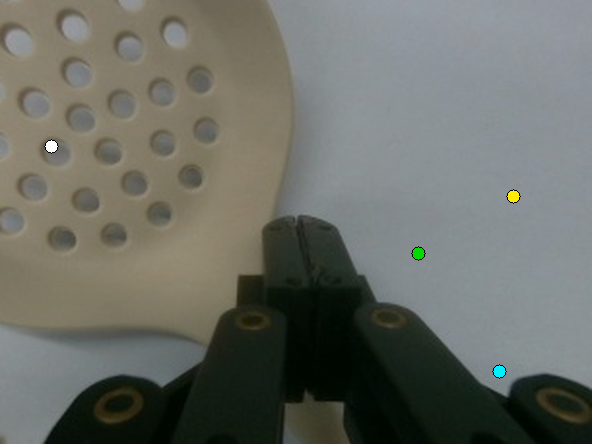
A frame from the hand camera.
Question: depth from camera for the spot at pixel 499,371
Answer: 4.8 in from the camera.

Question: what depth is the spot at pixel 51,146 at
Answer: 4.0 in.

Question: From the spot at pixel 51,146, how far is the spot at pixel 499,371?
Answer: Estimated: 5.3 in.

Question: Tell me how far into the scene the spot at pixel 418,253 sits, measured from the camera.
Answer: About 4.9 in.

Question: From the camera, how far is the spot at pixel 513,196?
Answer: 5.1 in.

